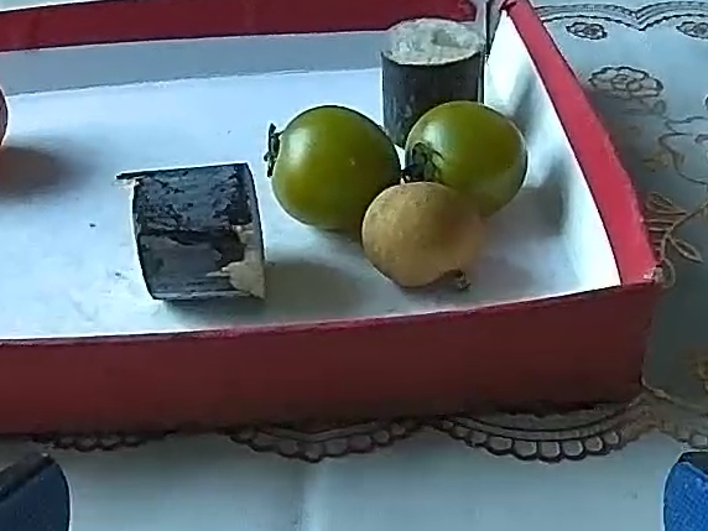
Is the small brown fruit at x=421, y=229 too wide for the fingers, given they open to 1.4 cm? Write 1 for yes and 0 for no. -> 1
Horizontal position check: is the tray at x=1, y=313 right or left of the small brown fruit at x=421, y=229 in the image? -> left
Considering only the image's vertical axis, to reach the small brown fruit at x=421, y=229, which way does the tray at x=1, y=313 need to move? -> up
